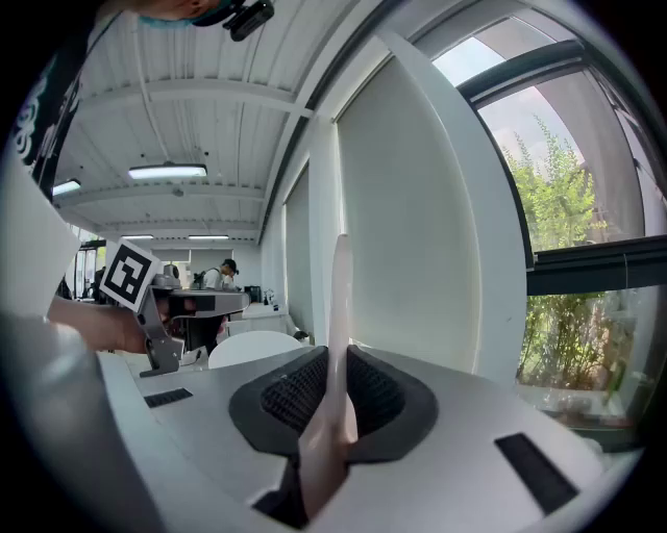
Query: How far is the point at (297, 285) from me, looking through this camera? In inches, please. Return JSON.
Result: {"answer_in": 86.2}
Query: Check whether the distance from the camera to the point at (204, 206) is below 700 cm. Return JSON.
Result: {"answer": true}
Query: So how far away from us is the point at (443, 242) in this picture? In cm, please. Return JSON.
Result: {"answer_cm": 51.9}
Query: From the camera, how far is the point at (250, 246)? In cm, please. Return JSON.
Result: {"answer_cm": 460.1}
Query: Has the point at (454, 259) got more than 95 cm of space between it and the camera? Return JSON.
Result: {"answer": false}
